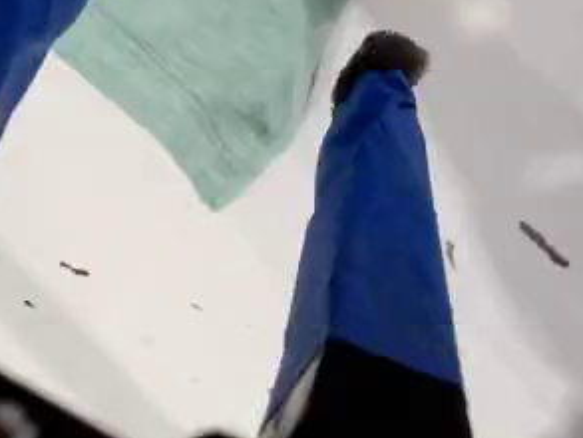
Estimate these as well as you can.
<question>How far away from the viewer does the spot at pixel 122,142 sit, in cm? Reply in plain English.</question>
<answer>Relative to the camera, the spot at pixel 122,142 sits at a depth of 28.1 centimetres.</answer>
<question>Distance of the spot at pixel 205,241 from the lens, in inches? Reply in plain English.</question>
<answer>The camera is separated from the spot at pixel 205,241 by 11.5 inches.</answer>
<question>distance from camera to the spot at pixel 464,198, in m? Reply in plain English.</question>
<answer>The distance from the camera to the spot at pixel 464,198 is 0.236 metres.</answer>
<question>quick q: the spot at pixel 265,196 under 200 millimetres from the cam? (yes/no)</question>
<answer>no</answer>
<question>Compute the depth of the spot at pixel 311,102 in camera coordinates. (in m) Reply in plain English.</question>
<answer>The spot at pixel 311,102 lies at roughly 0.243 metres from the camera.</answer>
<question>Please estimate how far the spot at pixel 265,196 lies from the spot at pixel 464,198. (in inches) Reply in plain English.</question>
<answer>The spot at pixel 464,198 lies at a distance from the spot at pixel 265,196 of about 2.3 inches.</answer>
